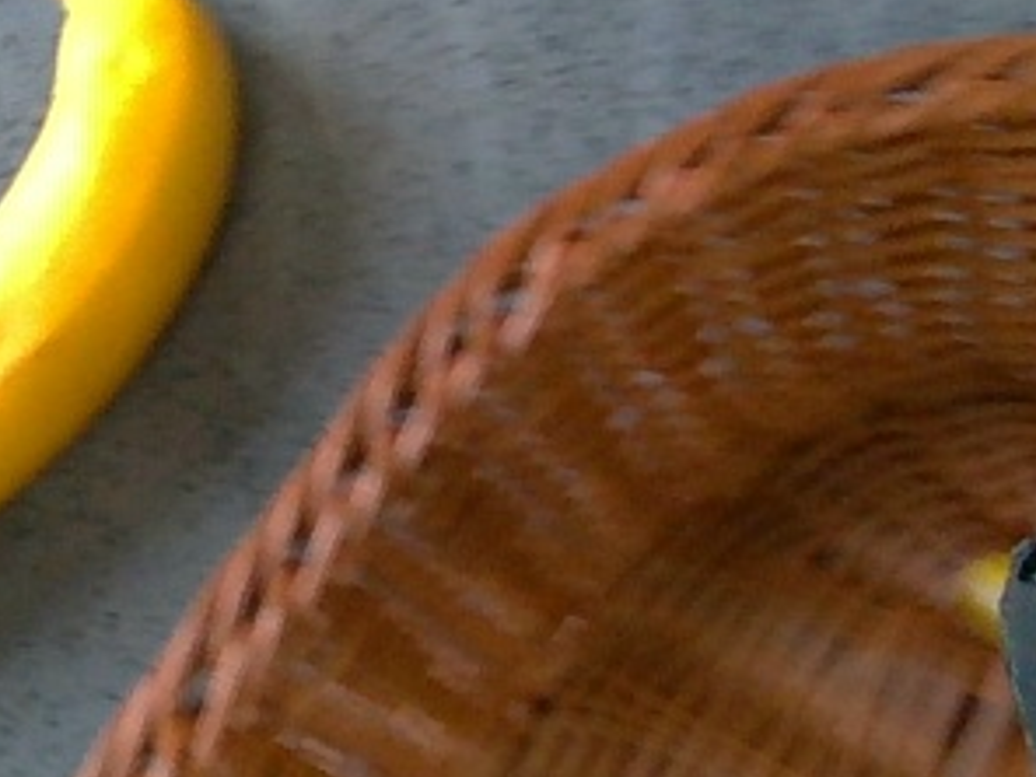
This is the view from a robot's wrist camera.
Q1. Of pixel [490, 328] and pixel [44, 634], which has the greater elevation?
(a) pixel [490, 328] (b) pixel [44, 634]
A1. a

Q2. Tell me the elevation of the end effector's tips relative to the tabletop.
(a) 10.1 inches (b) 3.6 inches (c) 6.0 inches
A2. c

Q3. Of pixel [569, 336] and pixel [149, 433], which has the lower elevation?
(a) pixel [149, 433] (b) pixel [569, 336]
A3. a

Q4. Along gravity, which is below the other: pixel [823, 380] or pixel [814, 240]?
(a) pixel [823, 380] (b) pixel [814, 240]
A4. a

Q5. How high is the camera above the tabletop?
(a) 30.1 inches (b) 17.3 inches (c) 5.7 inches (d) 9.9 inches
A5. d

